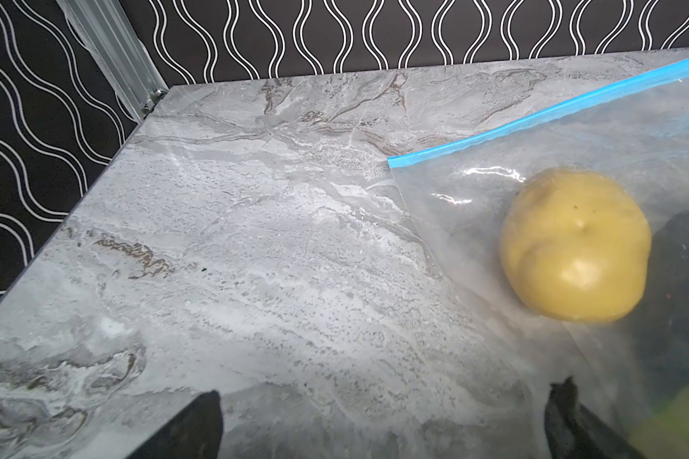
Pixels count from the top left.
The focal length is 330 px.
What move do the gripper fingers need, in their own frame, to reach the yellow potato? Right by 88 millimetres, then up by 17 millimetres, then forward by 69 millimetres
